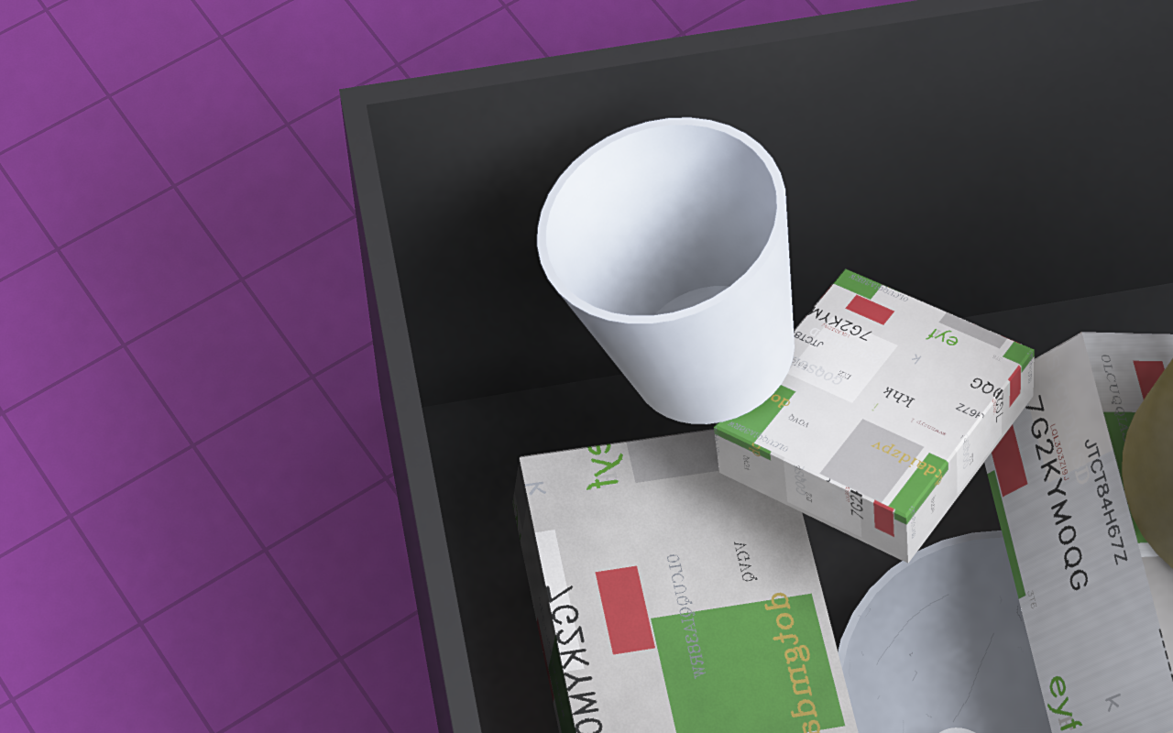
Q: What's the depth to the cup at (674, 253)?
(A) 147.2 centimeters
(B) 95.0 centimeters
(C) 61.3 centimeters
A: B
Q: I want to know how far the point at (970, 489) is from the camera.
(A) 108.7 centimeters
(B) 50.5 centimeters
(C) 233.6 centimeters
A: A
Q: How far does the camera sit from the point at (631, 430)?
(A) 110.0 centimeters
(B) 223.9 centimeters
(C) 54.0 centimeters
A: A
